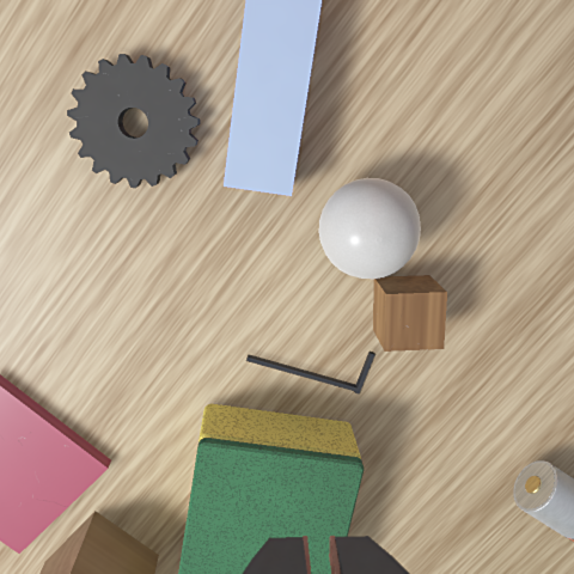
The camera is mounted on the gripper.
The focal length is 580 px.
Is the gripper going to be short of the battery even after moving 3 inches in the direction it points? Yes.
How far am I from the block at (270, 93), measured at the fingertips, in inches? 6.2 inches.
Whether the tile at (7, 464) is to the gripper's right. No.
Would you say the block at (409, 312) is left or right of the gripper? Right.
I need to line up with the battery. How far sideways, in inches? 5.2 inches to the right.
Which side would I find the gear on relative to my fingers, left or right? Left.
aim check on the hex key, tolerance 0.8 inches No.
